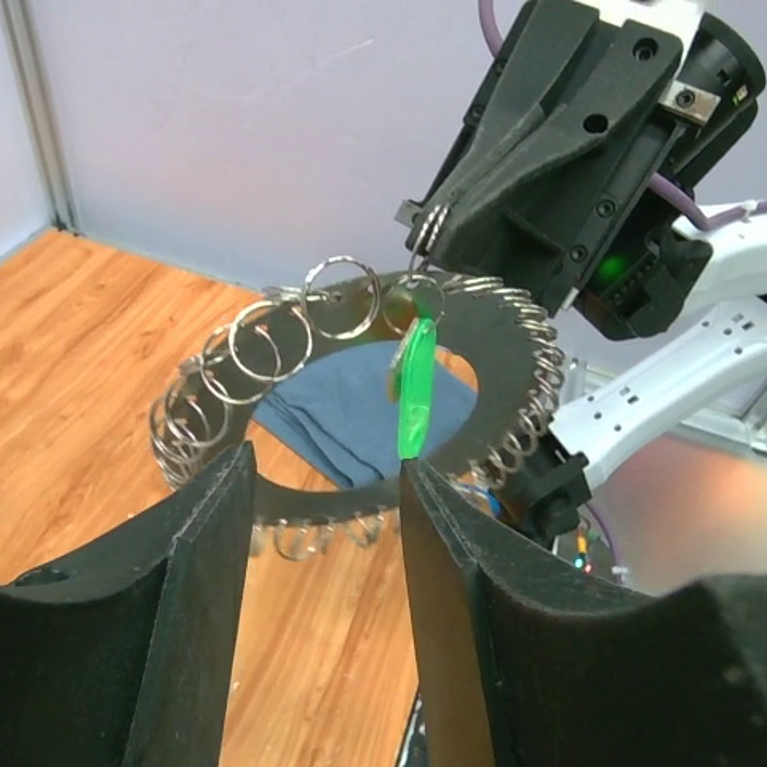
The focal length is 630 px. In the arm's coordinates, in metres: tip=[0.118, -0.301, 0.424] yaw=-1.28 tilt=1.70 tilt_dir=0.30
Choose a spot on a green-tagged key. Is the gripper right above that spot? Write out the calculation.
Green-tagged key: at (417, 350)
Where the gripper would land: below the image
Offset right in the image ≈ 0.024 m
Offset up in the image ≈ 0.037 m
Image right, in the arm's axes = (cos(yaw), sin(yaw)) = (cos(-1.28), sin(-1.28)) = (0.287, -0.958)
Image up, in the arm's axes = (-sin(yaw), cos(yaw)) = (0.958, 0.287)
Move = offset right × image right + offset up × image up = 0.024 × (0.287, -0.958) + 0.037 × (0.958, 0.287) = (0.042, -0.012) m
New position = tip + move = (0.118, -0.301) + (0.042, -0.012) = (0.160, -0.313) m
Distance to move = √(0.042² + (-0.012)²) = 0.044 m
Lined up (within 0.02 m)? 0.044 ≥ 0.02, so no
